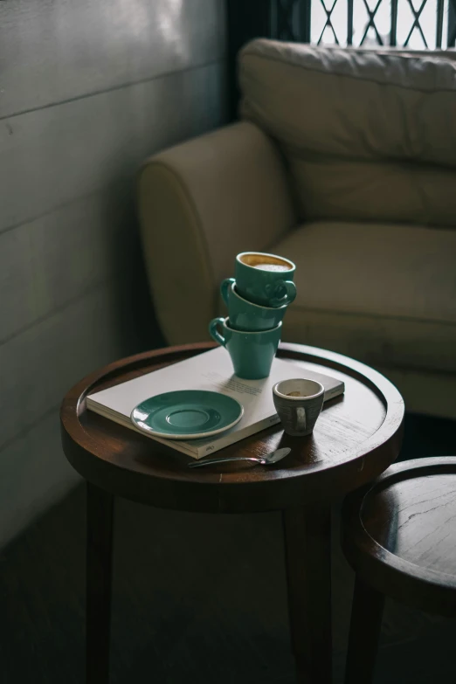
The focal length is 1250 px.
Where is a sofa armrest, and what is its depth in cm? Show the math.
Position in the image: (207, 220)
Endpoints: (162, 328), (249, 124)
Span in the image = √((249 - 162)² + (328 - 124)²) = 222 px
Real span ≈ 42.2 cm
Depth = focal length · real span / span in the image = 1250 · 42.2 / 222 = 237.6 cm
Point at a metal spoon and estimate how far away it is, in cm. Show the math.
Position in the image: (251, 459)
Endpoints: (189, 465), (287, 454)
Span in the image = √((287 - 189)² + (465 - 454)²) = 99 px
Real span ≈ 12.5 cm
Depth = focal length · real span / span in the image = 1250 · 12.5 / 99 = 157.8 cm
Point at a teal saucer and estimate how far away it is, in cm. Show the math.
Position in the image: (187, 414)
Endpoints: (131, 418), (243, 411)
Span in the image = √((243 - 131)² + (418 - 411)²) = 112 px
Real span ≈ 14.9 cm
Depth = focal length · real span / span in the image = 1250 · 14.9 / 112 = 166.3 cm
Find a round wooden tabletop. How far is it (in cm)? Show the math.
Position in the image: (241, 487)
Endpoints: (65, 450), (401, 434)
Span in the image = √((401 - 65)² + (450 - 434)²) = 336 px
Real span ≈ 43.0 cm
Depth = focal length · real span / span in the image = 1250 · 43.0 / 336 = 160.0 cm
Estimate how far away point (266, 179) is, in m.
2.567
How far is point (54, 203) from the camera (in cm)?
220.1
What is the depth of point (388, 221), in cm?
264.7
